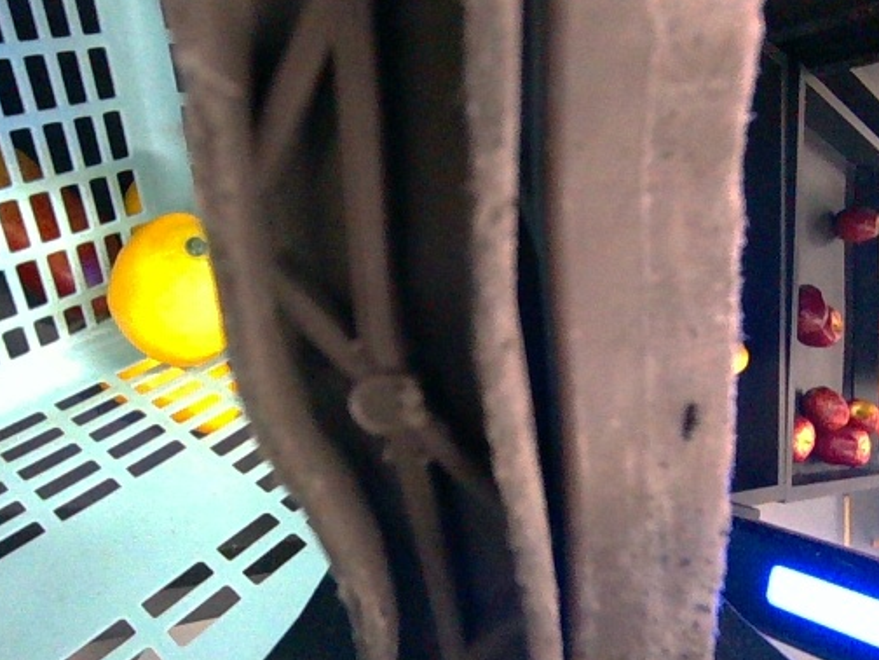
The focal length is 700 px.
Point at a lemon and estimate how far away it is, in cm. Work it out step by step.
Pixel: (166, 292)
Endpoints: (146, 224), (178, 365)
Apparent size = √((178 − 146)² + (365 − 224)²) = 145 px
Physical size ≈ 6.2 cm
Depth = focal length × physical size ÷ apparent size = 700 × 6.2 ÷ 145 = 29.9 cm
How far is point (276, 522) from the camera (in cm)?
24.7
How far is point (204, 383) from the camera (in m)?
0.312
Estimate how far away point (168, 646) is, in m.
0.203
